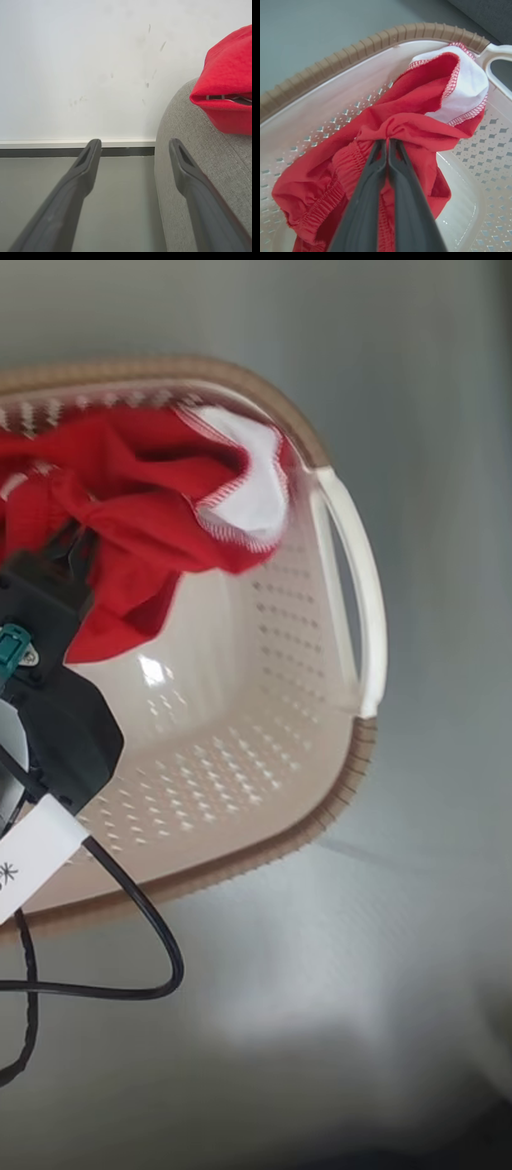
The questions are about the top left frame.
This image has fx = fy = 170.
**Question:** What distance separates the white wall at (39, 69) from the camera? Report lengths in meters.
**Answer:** 0.416 meters.

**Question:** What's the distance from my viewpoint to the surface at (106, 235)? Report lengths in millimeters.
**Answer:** 362 millimeters.

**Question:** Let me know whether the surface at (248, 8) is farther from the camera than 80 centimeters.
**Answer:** No.

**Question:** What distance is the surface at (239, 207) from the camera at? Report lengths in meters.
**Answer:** 0.112 meters.

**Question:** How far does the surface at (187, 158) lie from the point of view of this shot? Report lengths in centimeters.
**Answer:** 9.1 centimeters.

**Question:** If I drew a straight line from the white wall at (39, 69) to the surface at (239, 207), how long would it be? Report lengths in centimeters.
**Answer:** 45.6 centimeters.

